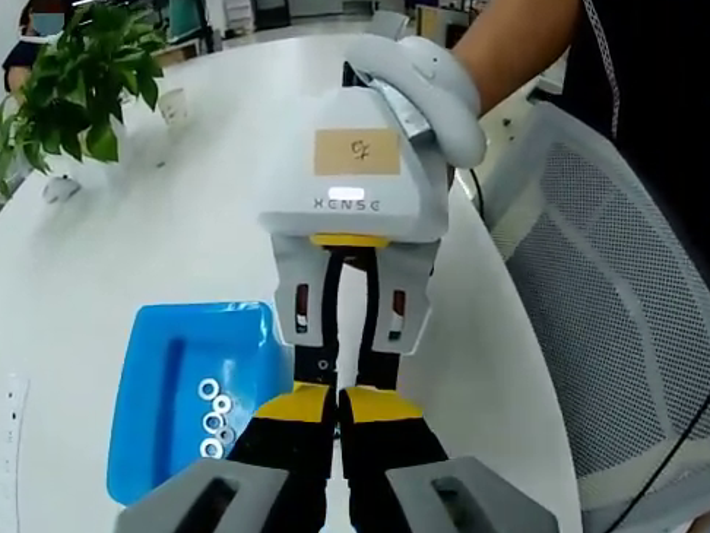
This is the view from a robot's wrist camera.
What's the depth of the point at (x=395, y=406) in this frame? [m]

0.094 m

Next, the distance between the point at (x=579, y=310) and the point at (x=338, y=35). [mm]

1545 mm

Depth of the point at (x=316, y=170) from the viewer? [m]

0.089 m

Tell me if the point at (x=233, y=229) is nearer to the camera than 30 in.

yes

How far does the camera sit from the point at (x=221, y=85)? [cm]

73.7 cm

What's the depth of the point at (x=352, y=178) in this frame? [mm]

88 mm

